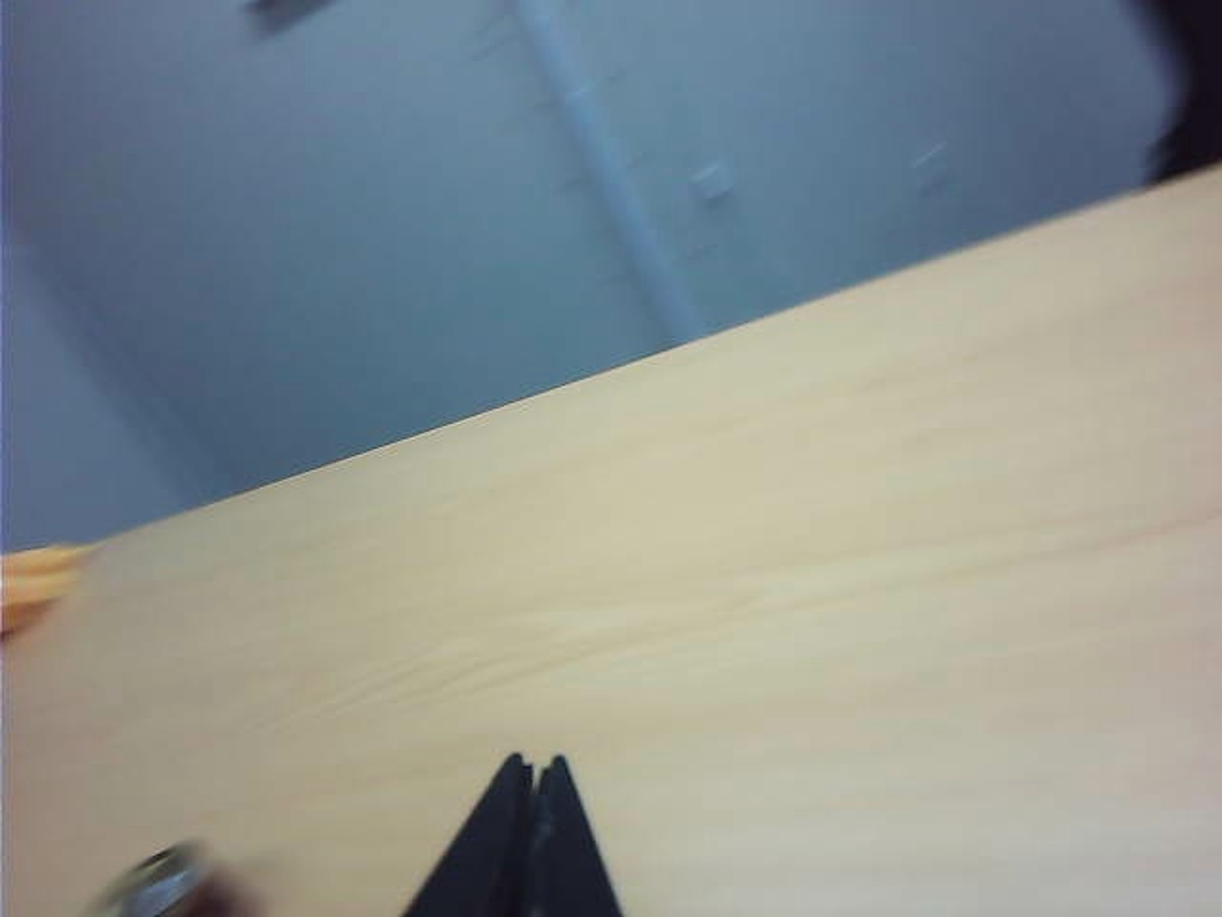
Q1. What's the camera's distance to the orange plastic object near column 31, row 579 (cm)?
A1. 98.8 cm

